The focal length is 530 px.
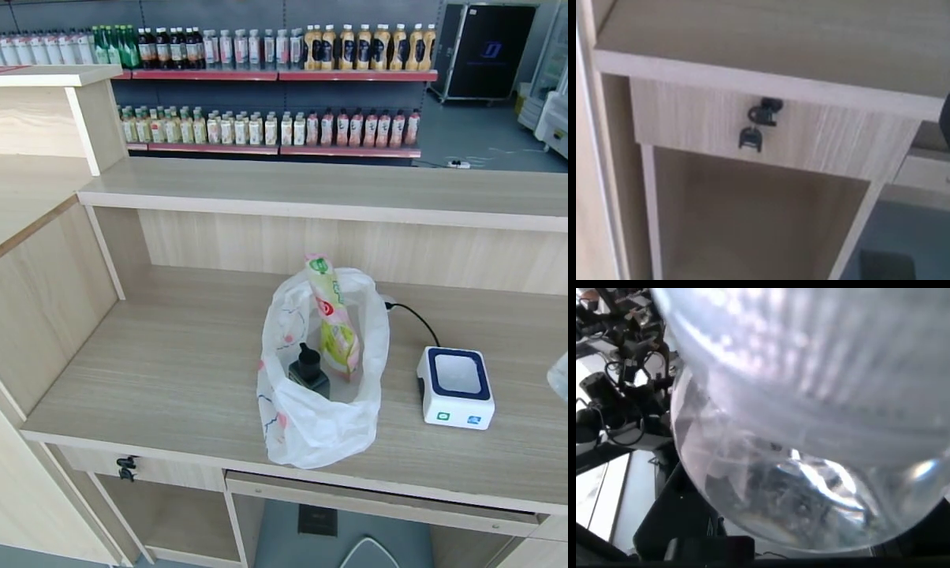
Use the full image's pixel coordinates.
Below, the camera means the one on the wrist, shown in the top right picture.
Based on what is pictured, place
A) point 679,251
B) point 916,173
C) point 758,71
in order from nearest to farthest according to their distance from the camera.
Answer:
point 758,71 < point 916,173 < point 679,251

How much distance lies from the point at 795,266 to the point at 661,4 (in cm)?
58.4

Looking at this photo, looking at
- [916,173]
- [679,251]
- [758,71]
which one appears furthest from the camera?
[679,251]

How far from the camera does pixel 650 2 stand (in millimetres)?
526

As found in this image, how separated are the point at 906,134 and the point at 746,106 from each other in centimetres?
15.8

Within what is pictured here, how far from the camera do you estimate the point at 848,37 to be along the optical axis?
0.527 meters

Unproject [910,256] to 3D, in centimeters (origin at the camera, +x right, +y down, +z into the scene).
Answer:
(28.7, 23.5, 111.7)

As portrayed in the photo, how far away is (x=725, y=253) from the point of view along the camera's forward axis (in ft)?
3.115

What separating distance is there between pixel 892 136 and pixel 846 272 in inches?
23.49

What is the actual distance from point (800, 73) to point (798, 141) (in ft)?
0.307

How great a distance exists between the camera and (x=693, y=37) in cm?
50.0

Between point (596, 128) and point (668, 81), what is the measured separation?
12.1cm

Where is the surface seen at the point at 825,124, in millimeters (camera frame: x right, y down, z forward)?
(59, -15, 535)

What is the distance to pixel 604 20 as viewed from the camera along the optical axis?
1.630ft

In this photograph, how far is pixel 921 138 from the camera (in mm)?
575

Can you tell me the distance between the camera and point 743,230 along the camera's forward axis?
979 mm

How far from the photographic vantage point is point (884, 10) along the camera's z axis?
562mm

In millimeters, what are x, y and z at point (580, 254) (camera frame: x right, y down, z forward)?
(-270, 171, 748)

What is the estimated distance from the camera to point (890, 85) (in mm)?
491

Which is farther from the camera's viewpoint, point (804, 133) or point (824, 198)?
point (824, 198)

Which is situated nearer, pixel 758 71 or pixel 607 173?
pixel 758 71

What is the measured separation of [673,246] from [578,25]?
0.524m

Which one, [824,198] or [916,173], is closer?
[916,173]
